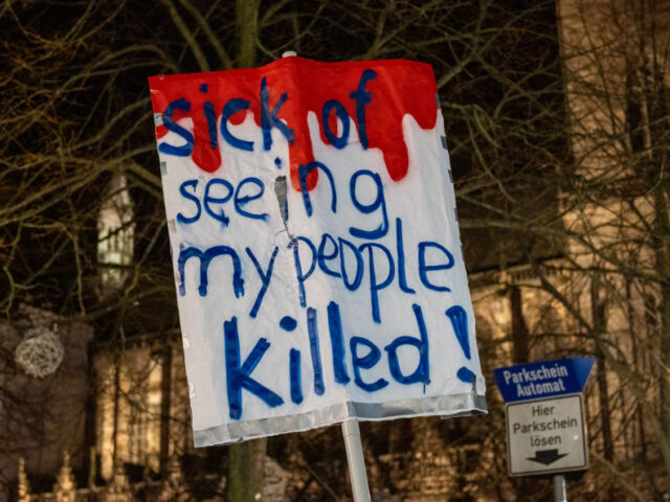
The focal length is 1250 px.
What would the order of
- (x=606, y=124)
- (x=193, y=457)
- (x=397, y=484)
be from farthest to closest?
(x=193, y=457), (x=397, y=484), (x=606, y=124)

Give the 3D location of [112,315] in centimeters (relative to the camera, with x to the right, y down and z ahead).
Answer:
(-573, 166, 3222)

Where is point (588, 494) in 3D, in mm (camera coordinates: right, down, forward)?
(4162, 3990, 20500)

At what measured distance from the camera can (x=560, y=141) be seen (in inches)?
834

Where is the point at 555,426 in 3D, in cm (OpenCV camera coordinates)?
(171, 136, 970)

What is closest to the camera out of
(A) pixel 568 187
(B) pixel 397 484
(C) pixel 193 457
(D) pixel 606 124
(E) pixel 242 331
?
(E) pixel 242 331

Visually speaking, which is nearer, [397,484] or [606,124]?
[606,124]

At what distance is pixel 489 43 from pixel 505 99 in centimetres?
67

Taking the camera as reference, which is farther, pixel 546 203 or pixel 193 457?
pixel 193 457

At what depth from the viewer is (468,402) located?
462cm

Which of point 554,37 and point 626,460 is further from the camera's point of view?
point 626,460

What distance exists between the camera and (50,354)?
20.3 m

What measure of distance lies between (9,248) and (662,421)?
9.00m

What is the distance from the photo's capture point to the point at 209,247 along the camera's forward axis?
4707mm

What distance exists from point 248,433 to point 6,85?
10705 mm

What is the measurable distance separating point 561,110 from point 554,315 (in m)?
8.43

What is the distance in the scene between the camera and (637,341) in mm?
20438

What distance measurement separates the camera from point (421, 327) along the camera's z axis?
467 cm

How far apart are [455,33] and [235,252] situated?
31.7 feet

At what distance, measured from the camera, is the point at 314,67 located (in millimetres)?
4992

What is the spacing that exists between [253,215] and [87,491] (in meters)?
27.3

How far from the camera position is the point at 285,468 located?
26297 millimetres

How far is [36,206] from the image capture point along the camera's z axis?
13.4 m
